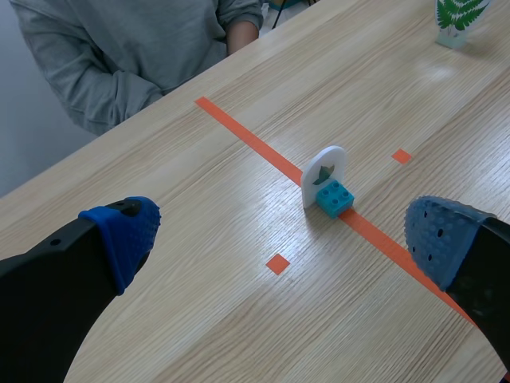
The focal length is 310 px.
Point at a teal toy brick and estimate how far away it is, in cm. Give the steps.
Pixel: (335, 197)
Edge pixels: (323, 188), (345, 210)
Size in the image = sqrt((345 - 323)**2 + (210 - 188)**2) = 31 px
Actual size ~ 3.7 cm
Distance from the camera = focal length * actual size / size in the image = 310 * 3.7 / 31 = 37.0 cm
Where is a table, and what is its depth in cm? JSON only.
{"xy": [184, 320], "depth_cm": 33.8}
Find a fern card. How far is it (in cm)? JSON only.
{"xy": [458, 14], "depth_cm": 48.4}
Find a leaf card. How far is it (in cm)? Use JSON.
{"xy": [326, 169], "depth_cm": 34.9}
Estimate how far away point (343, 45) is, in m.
0.571
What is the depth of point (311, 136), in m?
0.458
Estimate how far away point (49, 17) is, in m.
0.606
